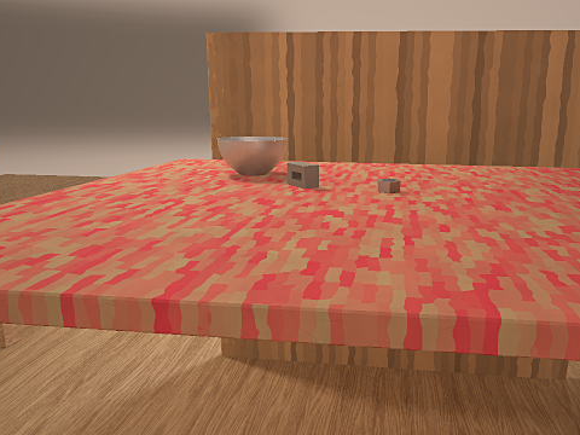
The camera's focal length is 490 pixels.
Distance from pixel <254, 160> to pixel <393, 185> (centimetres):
31.3
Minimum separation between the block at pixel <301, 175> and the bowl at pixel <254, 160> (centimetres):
8.8
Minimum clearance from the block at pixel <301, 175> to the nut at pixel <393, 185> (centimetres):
11.0
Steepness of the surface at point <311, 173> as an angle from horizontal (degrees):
90
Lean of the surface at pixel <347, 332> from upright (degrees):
0
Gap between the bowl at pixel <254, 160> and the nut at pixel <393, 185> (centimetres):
25.2
